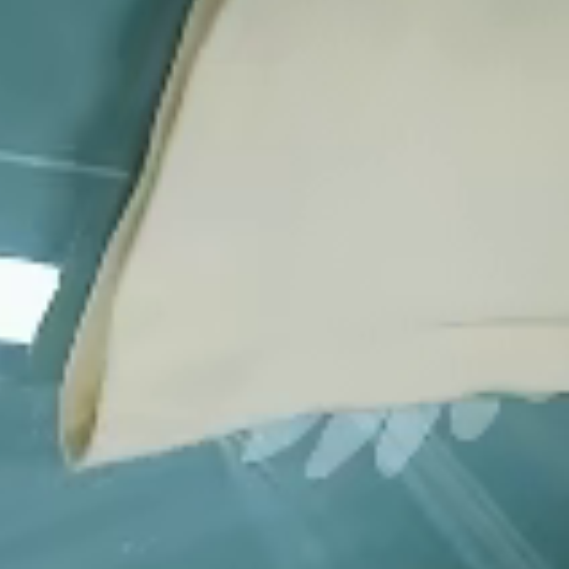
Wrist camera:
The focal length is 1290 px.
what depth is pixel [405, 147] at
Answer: 0.238 m
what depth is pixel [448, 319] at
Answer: 0.276 m
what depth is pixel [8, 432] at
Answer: 0.229 m
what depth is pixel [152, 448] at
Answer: 0.249 m
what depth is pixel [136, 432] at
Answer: 0.245 m
